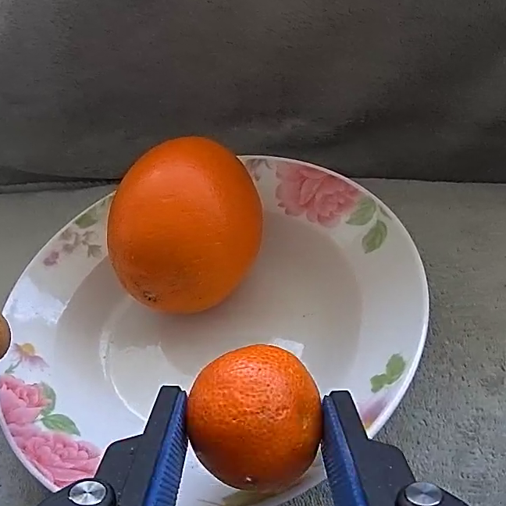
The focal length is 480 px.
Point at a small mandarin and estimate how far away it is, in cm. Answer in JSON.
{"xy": [256, 417], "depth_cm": 10.6}
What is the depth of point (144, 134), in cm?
27.4
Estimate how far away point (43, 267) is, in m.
0.22
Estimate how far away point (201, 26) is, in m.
0.21
